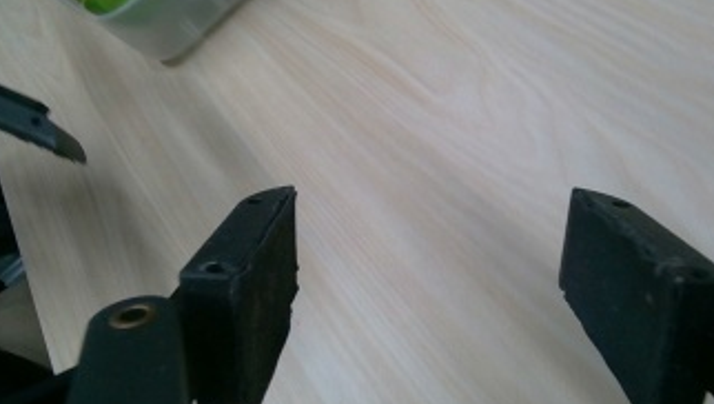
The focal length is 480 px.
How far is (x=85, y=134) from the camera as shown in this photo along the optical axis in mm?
322

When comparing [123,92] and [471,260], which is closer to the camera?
[471,260]

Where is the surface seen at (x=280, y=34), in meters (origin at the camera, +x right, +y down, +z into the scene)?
(-0.045, -0.100, 0.285)

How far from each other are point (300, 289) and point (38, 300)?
0.164 metres

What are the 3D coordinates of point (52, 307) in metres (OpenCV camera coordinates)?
(-0.164, 0.057, 0.270)

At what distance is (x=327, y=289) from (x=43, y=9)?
386 millimetres

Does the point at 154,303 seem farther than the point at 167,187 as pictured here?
No

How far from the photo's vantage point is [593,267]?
3.45 inches

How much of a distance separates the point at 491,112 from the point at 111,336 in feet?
0.590

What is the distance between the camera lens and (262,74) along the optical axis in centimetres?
27.8

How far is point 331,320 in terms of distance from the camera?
0.660 ft

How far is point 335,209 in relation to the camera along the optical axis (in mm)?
221

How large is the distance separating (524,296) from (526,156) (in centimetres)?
5.7

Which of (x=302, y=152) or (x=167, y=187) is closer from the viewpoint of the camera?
(x=302, y=152)

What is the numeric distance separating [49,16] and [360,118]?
32.9 cm

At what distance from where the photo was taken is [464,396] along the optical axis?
0.170m

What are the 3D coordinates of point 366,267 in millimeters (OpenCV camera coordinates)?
(5, 27, 204)

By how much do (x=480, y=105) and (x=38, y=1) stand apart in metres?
0.416

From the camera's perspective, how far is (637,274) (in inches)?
2.90

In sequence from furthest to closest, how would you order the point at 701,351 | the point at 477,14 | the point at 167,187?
the point at 167,187, the point at 477,14, the point at 701,351

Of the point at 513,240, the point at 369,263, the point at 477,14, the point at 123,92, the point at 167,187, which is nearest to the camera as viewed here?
the point at 513,240

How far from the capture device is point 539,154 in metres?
0.192

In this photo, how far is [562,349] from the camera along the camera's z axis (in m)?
0.163
